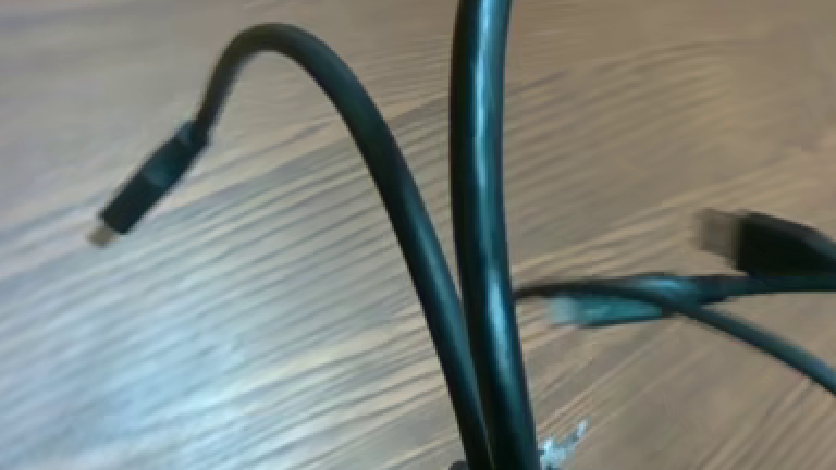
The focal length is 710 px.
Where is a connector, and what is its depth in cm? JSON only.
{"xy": [166, 164], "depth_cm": 35.0}
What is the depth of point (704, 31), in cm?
62.9
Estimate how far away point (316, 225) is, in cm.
38.9
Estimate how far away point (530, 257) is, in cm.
45.1
